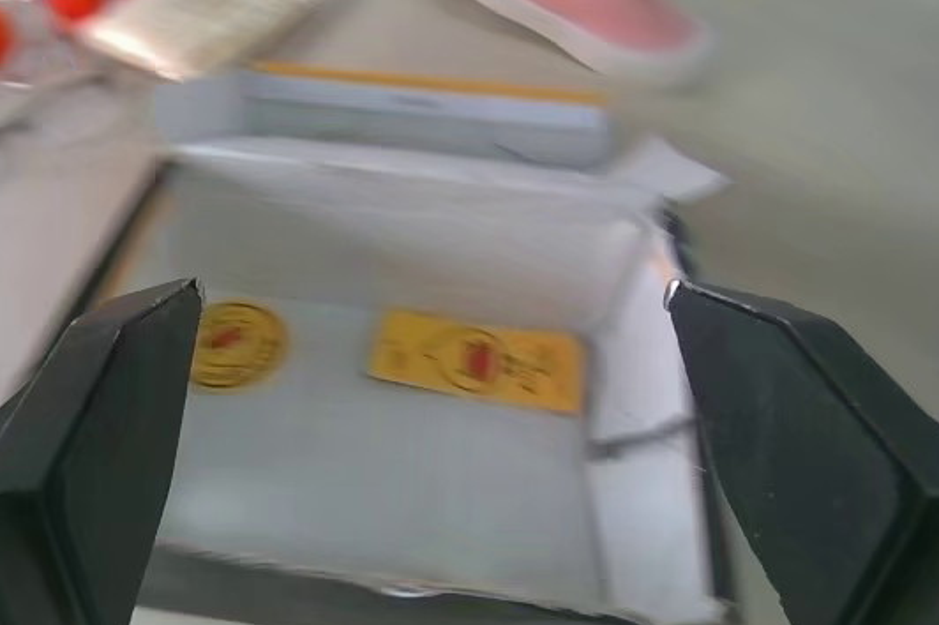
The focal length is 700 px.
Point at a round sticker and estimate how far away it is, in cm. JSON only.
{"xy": [242, 338], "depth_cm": 25.1}
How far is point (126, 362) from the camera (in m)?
0.072
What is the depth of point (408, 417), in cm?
23.6
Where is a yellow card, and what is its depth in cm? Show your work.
Location: (442, 355)
Edges: (374, 342), (583, 376)
Size in pixels = sqrt((583 - 374)**2 + (376 - 342)**2) = 212 px
Real size ~ 7.5 cm
Depth = focal length * real size / size in pixels = 700 * 7.5 / 212 = 24.8 cm
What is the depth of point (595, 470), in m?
0.223
